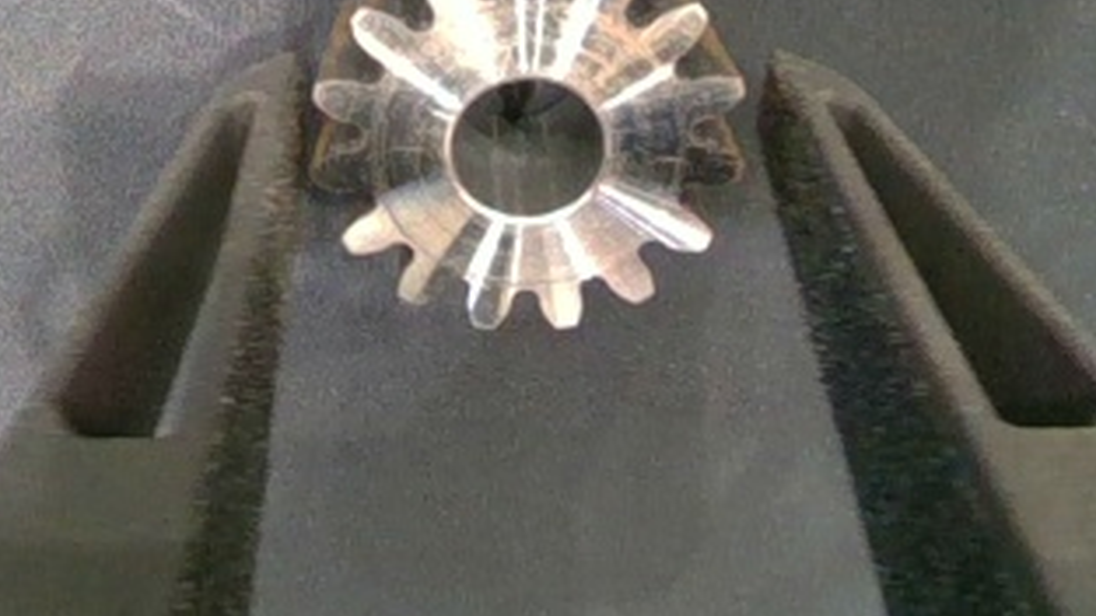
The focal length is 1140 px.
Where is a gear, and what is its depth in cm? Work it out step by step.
Location: (530, 117)
Edge pixels: (381, 251), (632, 17)
Size in pixels = sqrt((632 - 381)**2 + (251 - 17)**2) = 343 px
Physical size ~ 3.3 cm
Depth = focal length * physical size / size in pixels = 1140 * 3.3 / 343 = 11.0 cm
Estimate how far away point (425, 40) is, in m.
0.104
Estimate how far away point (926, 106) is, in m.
0.135
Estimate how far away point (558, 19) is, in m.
0.102
